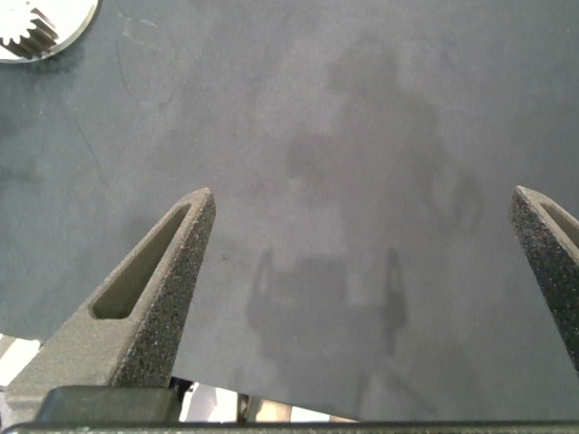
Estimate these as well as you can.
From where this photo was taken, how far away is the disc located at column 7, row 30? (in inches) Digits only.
12.4
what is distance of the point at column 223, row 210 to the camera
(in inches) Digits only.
13.1
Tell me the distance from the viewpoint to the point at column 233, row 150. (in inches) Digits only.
13.2
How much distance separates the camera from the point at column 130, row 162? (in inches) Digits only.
13.4
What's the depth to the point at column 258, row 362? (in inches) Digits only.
12.8
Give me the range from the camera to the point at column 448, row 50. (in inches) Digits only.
13.1
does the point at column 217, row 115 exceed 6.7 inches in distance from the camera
yes
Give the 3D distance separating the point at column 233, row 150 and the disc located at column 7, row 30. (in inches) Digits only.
7.3
